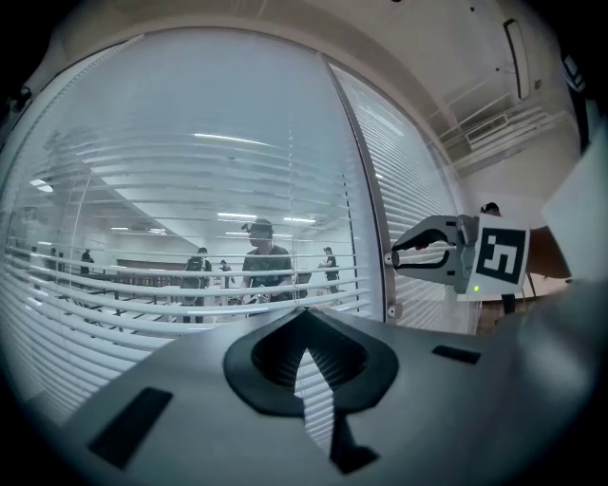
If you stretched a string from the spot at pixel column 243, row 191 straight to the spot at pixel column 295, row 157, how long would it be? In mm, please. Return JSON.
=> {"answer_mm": 113}
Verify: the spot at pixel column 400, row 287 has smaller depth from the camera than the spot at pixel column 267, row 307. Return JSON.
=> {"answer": false}
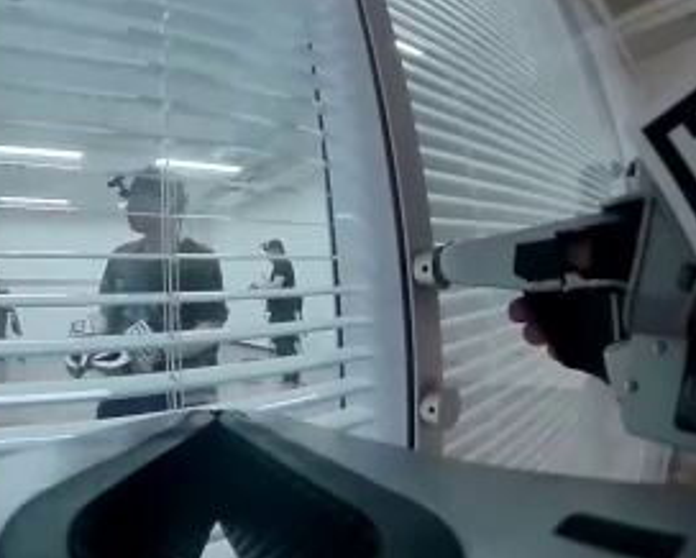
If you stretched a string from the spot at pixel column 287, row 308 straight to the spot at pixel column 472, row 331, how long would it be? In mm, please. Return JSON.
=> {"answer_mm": 195}
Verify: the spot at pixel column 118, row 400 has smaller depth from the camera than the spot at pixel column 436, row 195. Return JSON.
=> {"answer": true}
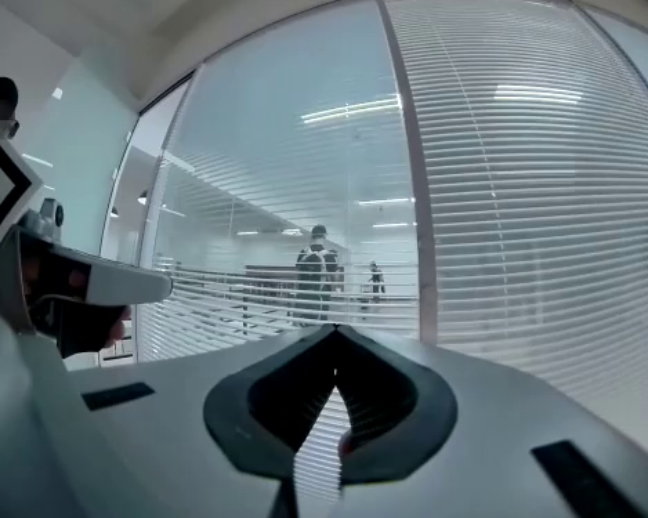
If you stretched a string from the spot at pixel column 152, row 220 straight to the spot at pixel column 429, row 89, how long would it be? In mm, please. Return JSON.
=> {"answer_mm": 1011}
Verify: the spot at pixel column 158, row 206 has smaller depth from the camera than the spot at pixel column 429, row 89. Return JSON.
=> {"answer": false}
